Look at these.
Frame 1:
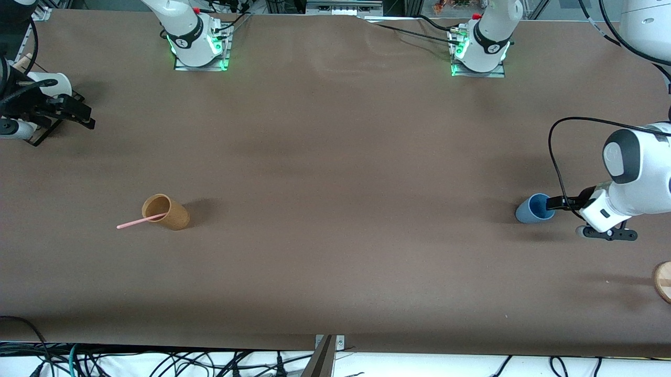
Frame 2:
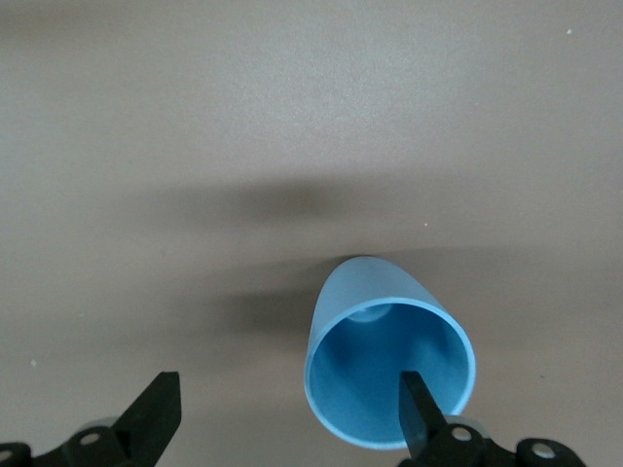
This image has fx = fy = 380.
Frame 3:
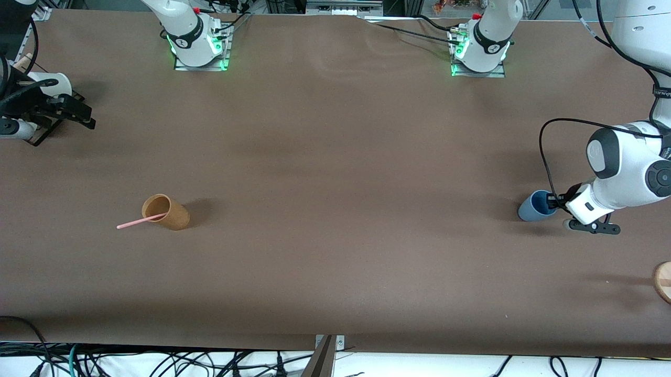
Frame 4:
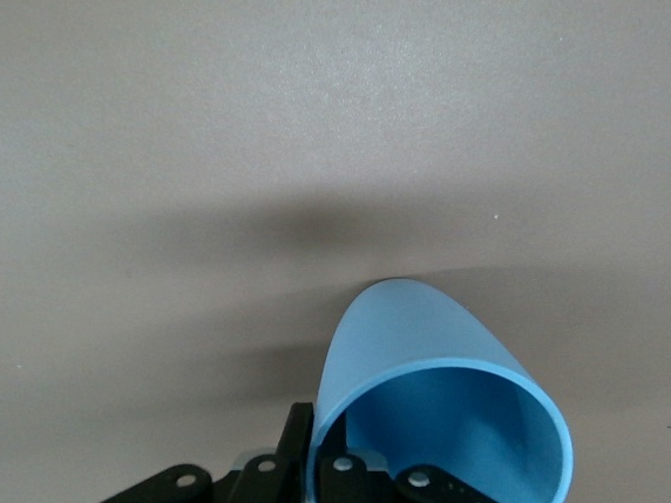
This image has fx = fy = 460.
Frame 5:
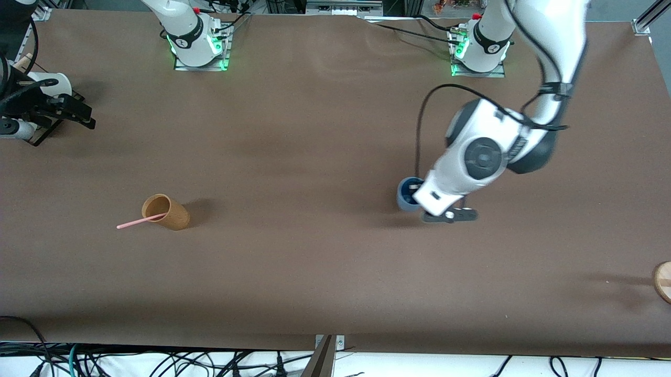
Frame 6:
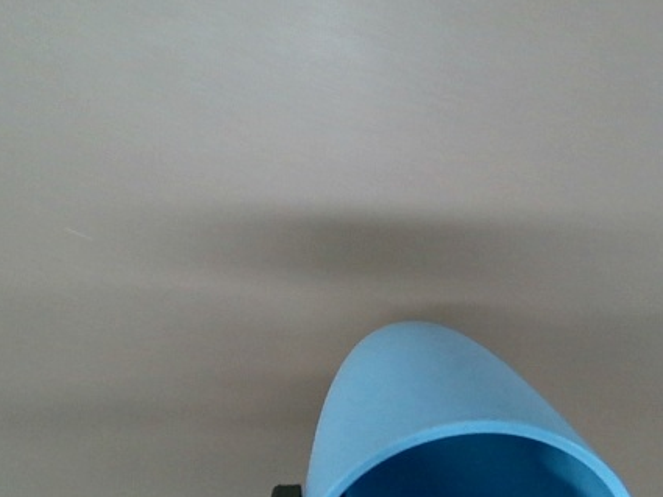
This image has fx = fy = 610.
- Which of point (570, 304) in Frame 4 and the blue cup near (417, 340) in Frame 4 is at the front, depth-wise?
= blue cup near (417, 340) in Frame 4
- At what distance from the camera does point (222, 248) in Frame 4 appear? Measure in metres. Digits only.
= 0.231
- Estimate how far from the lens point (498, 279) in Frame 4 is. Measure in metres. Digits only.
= 0.230
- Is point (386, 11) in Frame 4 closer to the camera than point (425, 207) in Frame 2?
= Yes.
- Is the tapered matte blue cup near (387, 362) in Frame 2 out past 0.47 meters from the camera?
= No.
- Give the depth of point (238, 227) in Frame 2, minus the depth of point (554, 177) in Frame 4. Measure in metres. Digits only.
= 0.049
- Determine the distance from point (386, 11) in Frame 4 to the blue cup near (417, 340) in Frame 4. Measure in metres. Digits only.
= 0.152
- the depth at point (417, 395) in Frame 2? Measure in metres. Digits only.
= 0.127
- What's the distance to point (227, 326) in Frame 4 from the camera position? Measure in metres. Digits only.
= 0.240
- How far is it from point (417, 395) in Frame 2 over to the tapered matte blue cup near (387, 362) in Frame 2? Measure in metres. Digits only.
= 0.121
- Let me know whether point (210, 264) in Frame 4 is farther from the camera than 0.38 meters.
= No.
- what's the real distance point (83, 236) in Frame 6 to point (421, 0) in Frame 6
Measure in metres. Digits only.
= 0.208
